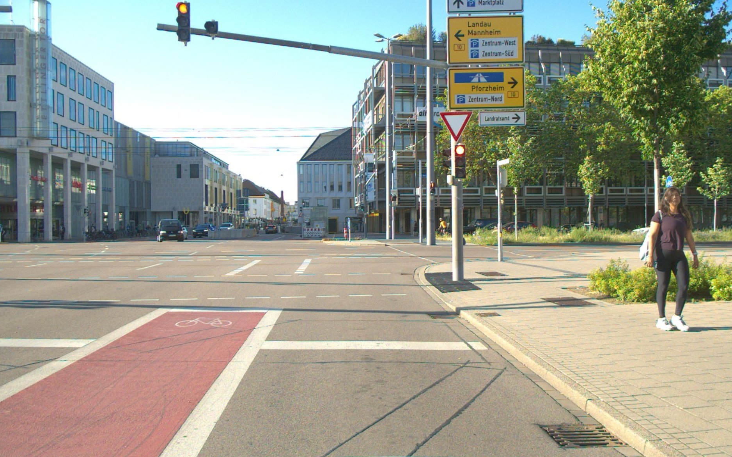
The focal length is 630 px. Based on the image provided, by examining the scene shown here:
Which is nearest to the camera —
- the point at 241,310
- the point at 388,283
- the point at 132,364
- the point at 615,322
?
the point at 132,364

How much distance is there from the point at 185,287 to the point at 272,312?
14.5 ft

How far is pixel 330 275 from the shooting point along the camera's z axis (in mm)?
17493

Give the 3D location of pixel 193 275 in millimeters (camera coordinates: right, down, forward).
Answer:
(-4670, 1216, 17122)

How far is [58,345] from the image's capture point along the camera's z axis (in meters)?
7.55

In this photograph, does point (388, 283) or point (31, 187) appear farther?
point (31, 187)

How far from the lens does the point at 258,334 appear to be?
845 centimetres

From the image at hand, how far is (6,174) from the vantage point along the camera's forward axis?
67040 mm

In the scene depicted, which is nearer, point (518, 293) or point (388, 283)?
point (518, 293)

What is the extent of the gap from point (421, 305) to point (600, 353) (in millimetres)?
4996

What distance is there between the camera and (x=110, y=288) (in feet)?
45.0

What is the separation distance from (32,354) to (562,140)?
5953cm

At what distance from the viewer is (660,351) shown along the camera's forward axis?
6742 mm

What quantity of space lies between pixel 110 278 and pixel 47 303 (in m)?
5.13

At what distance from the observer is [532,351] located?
704 centimetres

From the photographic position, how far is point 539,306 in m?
10.4

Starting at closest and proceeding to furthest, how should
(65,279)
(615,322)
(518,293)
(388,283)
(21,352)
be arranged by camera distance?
(21,352), (615,322), (518,293), (388,283), (65,279)

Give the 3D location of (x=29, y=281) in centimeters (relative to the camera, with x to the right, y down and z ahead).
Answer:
(-820, 124, 1540)

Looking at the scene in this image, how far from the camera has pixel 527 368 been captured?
21.9ft

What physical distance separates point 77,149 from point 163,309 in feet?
246

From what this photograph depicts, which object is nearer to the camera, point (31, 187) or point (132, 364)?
point (132, 364)

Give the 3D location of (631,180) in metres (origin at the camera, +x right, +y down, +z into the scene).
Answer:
(31.69, -5.44, 74.74)

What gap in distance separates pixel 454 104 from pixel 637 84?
5.20 metres
